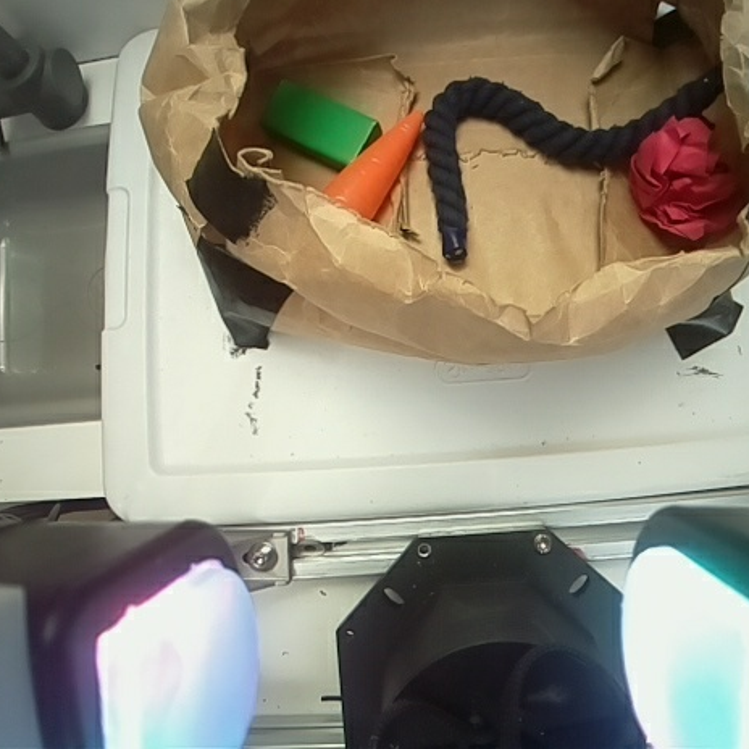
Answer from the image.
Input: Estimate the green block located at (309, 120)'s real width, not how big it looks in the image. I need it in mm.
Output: 32 mm, roughly.
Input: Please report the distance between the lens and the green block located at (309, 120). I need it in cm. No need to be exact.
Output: 28 cm, roughly.
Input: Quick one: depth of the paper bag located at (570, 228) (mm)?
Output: Around 281 mm.
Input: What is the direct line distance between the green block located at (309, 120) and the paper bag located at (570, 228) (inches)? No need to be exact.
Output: They're about 6 in apart.
